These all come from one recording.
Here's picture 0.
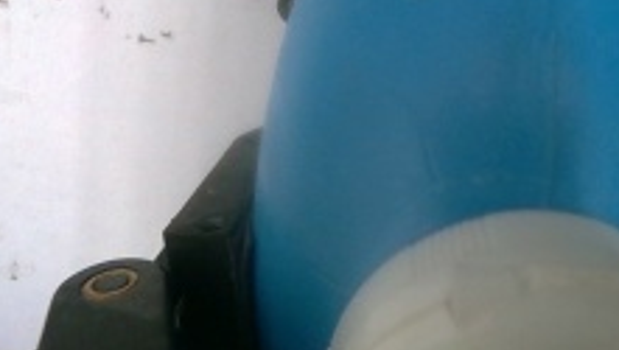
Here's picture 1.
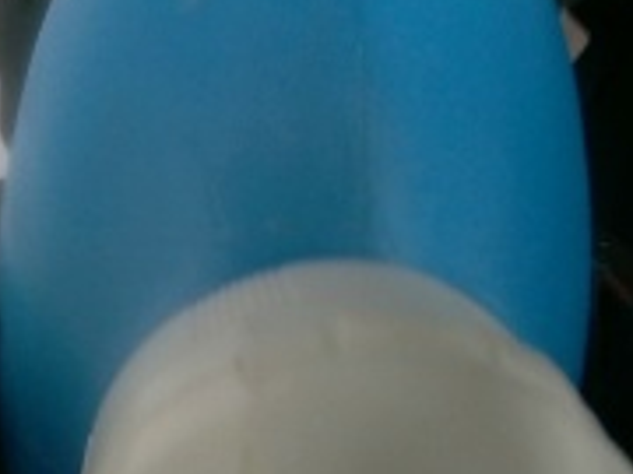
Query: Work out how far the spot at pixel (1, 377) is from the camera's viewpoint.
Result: 76 millimetres
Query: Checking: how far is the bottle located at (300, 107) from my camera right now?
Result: 70 millimetres
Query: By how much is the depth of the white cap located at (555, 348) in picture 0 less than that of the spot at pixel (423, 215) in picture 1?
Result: 21 millimetres
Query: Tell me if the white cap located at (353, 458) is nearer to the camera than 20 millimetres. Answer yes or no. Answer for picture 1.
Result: No
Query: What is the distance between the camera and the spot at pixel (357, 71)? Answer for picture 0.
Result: 72 millimetres
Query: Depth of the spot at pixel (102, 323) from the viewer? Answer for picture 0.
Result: 72 millimetres
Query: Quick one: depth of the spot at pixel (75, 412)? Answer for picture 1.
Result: 72 millimetres
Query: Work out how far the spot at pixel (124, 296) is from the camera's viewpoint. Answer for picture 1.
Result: 70 millimetres
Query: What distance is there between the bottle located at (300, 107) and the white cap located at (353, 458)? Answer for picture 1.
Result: 32 millimetres
